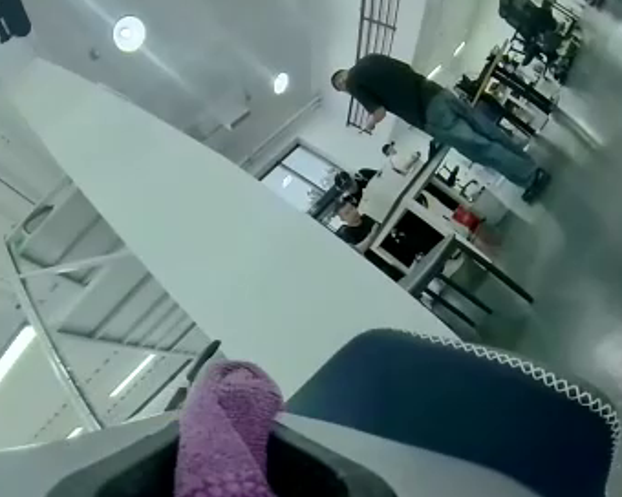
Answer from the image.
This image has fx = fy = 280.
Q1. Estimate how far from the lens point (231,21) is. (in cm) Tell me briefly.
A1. The estimated depth of point (231,21) from the camera is 397.4 cm.

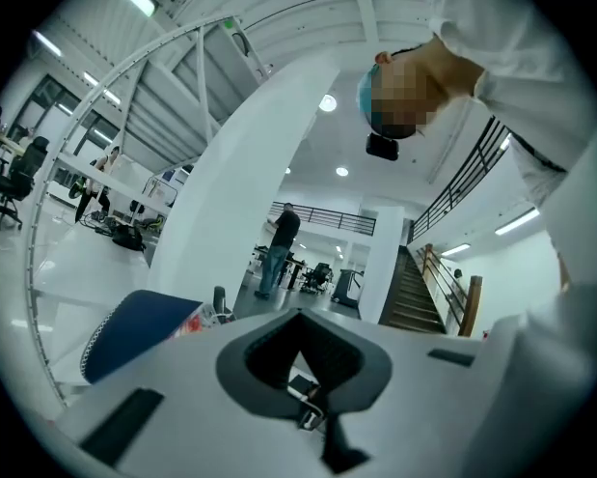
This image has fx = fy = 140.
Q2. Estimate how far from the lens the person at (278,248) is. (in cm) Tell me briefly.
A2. The estimated depth of the person at (278,248) from the camera is 222.8 cm.

